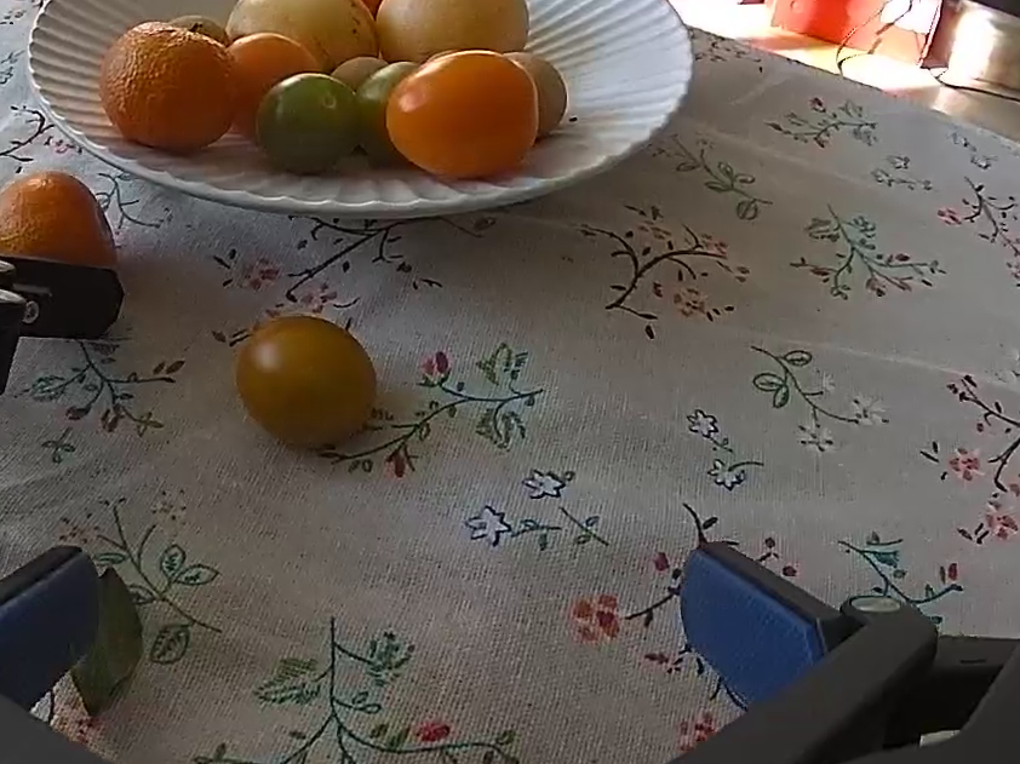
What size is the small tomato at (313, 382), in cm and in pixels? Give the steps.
Physical size ≈ 3.1 cm
Opposite edges: (235, 382), (376, 382)
Size in pixels = 376 - 235 = 141 px
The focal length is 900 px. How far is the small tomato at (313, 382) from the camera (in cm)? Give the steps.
Depth = focal length · physical size / size in pixels = 900 · 3.1 / 141 = 19.8 cm
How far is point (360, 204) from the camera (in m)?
0.201
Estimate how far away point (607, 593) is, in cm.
17.4
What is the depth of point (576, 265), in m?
0.240
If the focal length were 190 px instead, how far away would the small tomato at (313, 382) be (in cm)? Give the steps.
Depth = focal length · physical size / size in pixels = 190 · 3.1 / 141 = 4.2 cm
